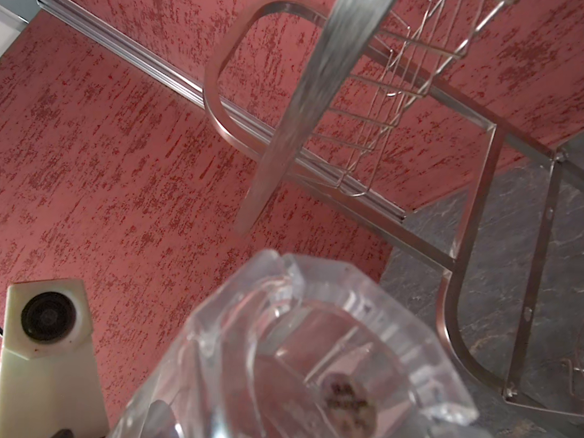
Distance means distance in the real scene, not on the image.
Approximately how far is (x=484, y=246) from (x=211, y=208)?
1.695 feet

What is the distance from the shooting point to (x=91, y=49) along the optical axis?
0.794 m

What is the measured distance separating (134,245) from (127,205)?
83 mm

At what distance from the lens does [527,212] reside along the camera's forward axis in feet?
1.701

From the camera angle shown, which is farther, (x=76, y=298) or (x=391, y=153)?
(x=391, y=153)

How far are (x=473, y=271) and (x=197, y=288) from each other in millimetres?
501

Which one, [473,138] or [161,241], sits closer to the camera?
[473,138]

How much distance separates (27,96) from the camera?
2.382ft

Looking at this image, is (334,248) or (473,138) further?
(334,248)

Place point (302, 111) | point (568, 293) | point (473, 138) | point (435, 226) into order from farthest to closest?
point (435, 226)
point (473, 138)
point (568, 293)
point (302, 111)

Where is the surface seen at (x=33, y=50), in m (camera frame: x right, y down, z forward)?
(-0.572, -0.347, 0.753)

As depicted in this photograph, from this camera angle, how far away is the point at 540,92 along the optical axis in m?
0.520

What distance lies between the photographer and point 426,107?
2.015ft

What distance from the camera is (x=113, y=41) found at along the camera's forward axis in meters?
0.790

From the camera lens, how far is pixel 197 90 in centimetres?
82.3

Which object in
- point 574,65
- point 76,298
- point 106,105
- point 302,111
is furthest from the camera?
point 106,105

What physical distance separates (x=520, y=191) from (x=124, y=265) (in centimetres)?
69.3

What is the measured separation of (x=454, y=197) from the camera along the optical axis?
70.9 cm

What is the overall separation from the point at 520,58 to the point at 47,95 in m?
0.847

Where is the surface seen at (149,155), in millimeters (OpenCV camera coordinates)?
(-321, -130, 776)

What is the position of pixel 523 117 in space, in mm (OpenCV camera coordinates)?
(320, -131, 563)

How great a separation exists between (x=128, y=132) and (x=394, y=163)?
572mm

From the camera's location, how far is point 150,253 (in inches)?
28.61
